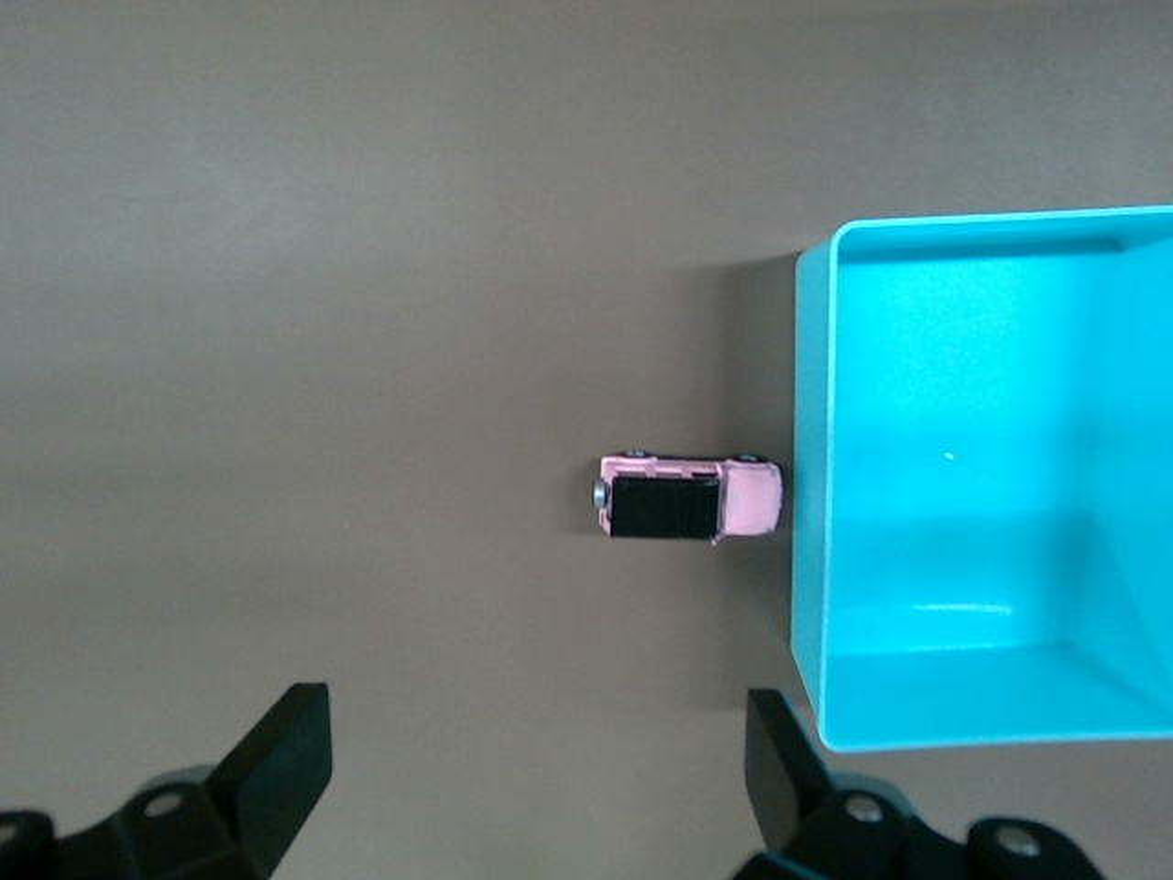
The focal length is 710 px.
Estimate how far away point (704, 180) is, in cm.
45.8
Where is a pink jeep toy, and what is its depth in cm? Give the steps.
Pixel: (649, 495)
Edge pixels: (594, 491), (780, 501)
Apparent span = sqrt((780 - 594)^2 + (501 - 491)^2) = 186 px
Real span ≈ 12.3 cm
Depth = focal length * real span / apparent span = 710 * 12.3 / 186 = 47.0 cm
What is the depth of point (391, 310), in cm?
47.6
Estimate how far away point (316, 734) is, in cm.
14.3
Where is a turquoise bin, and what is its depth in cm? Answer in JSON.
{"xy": [983, 376], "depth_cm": 48.1}
